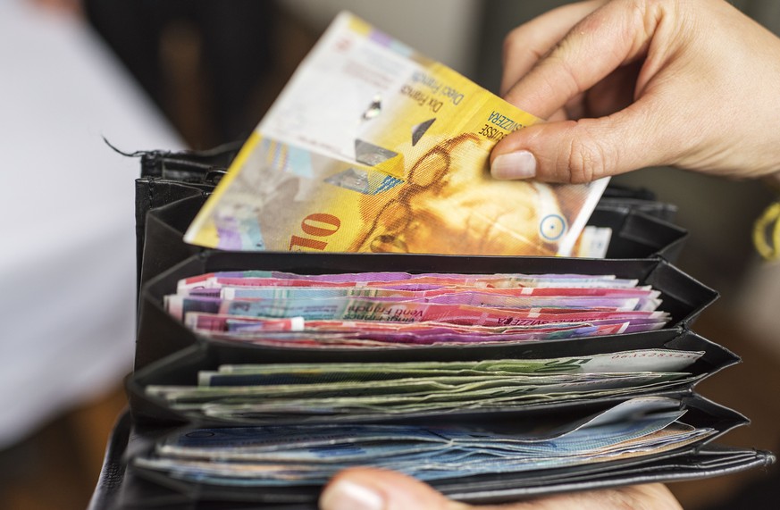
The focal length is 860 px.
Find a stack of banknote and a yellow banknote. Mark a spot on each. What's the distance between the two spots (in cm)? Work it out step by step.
Stack of banknote: pixel (420, 446), depth ≈ 22.2 cm
Yellow banknote: pixel (385, 163), depth ≈ 24.0 cm
Offset across the image ≈ 7.6 cm
Depth offset = 24.0 − 22.2 = 1.8 cm
Straight-line distance = √(offset across the image² + depth offset²) = √(7.6² + 1.8²) = 7.8 cm
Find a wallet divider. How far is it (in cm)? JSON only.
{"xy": [519, 351], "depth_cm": 23.1}
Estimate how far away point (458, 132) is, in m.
0.247
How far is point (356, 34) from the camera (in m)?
0.213
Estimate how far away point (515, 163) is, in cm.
25.6
